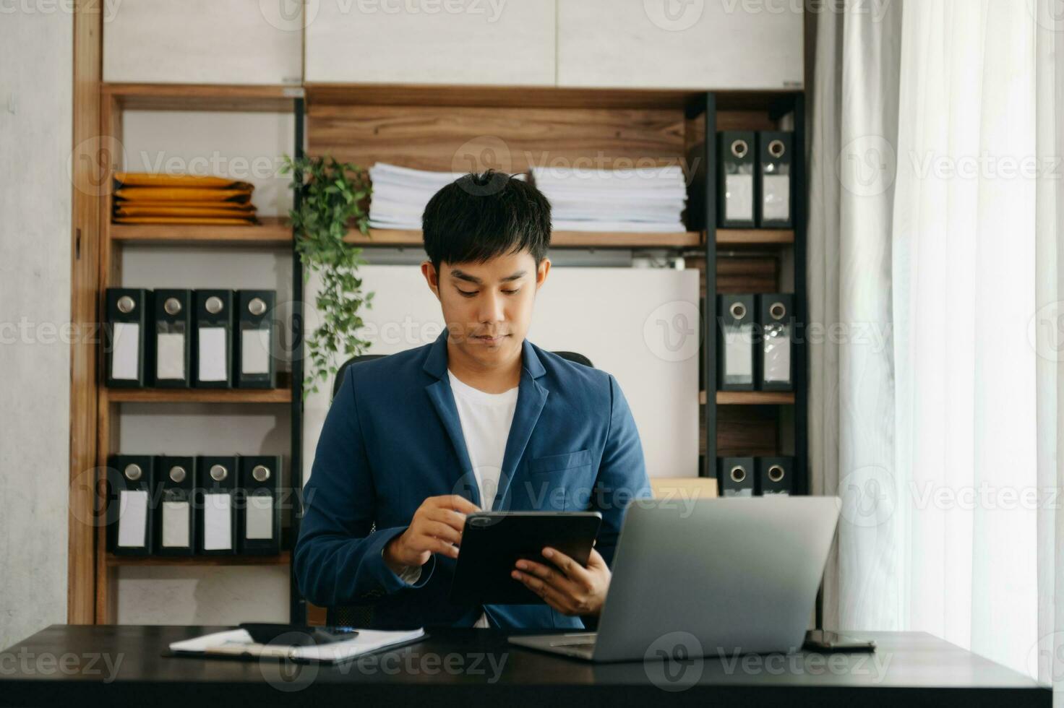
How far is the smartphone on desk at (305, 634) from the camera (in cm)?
119.7
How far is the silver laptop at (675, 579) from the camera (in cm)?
111.1
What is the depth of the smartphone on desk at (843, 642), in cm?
123.1
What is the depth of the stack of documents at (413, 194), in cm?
286.9
